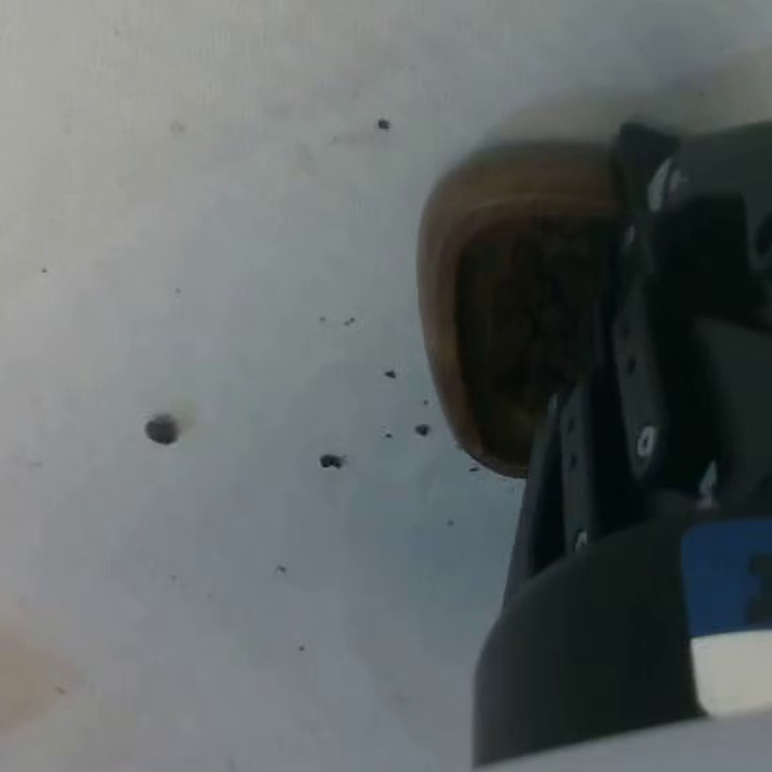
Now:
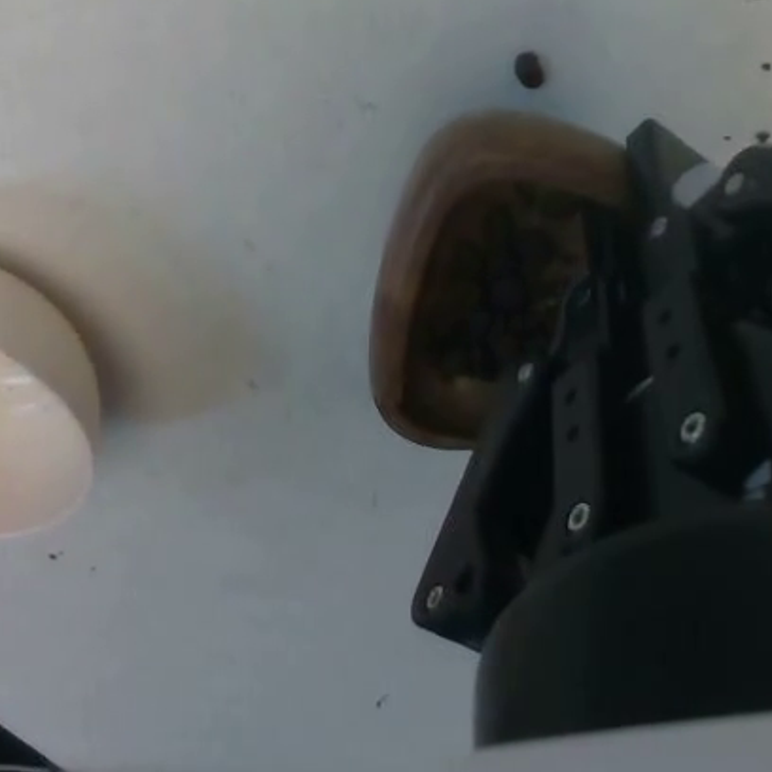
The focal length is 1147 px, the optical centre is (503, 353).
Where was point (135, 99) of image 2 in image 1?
out of view
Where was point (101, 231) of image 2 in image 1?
out of view
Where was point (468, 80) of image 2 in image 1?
[114, 433]
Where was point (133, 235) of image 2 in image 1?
out of view
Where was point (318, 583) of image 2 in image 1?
out of view
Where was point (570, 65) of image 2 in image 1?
[202, 406]
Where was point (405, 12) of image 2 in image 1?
[23, 392]
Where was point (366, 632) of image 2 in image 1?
out of view
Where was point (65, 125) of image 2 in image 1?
out of view
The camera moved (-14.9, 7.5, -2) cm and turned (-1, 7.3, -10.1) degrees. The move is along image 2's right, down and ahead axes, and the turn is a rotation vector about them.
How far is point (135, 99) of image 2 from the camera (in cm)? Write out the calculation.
Match in image 1: out of view, so can't triangulate
Depth by eye ≈ 35.8 cm
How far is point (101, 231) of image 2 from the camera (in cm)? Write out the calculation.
Match in image 1: out of view, so can't triangulate
Depth by eye ≈ 39.7 cm
